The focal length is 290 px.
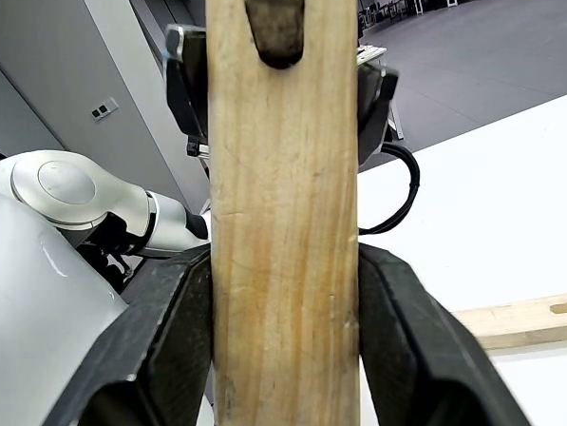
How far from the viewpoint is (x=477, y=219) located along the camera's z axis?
395 millimetres

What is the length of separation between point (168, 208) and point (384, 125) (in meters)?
0.29

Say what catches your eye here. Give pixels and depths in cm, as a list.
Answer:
- plain leg (284, 233): 7.6 cm

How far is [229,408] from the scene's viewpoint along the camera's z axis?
8.1 cm

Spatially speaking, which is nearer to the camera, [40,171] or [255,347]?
[255,347]

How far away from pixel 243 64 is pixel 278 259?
5.1cm

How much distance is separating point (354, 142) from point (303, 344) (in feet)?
0.18

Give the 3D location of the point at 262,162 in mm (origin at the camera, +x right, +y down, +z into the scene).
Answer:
(-5, -13, 77)

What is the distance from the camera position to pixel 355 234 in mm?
79

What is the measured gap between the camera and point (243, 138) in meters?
0.08

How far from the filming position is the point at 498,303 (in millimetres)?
287

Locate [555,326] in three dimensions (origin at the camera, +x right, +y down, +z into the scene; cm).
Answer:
(23.1, 9.6, 23.4)

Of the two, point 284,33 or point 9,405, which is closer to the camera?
point 284,33

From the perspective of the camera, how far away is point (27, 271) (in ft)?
0.57

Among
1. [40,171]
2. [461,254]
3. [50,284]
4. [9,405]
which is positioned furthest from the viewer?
[461,254]

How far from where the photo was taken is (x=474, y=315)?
26.8cm

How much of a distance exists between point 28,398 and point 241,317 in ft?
0.52

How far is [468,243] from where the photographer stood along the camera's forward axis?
36.8cm
